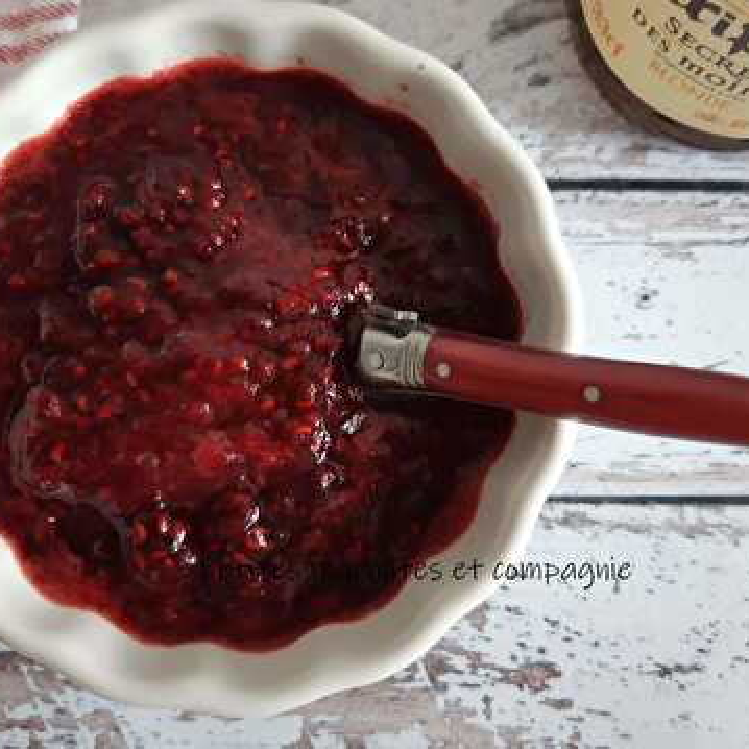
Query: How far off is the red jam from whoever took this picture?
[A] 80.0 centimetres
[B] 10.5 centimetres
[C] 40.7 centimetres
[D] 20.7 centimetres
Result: C
